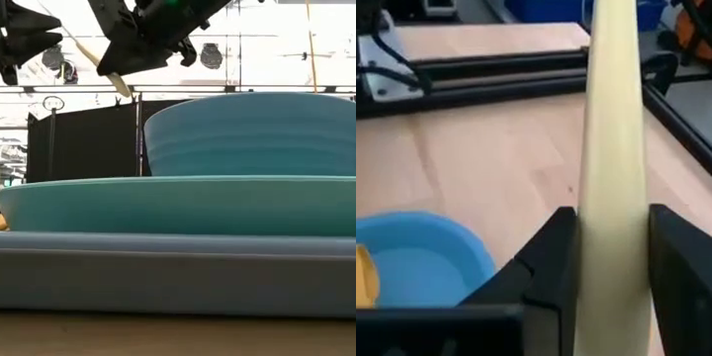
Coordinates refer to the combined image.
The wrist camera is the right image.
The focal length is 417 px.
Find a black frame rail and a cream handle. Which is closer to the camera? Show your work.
Black frame rail: at (475, 64), depth ≈ 50.2 cm
Cream handle: at (613, 138), depth ≈ 10.8 cm
Comparison: 10.8 < 50.2
Answer: cream handle
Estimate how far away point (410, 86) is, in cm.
43.4
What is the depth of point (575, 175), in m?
0.425
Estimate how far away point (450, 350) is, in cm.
3.6
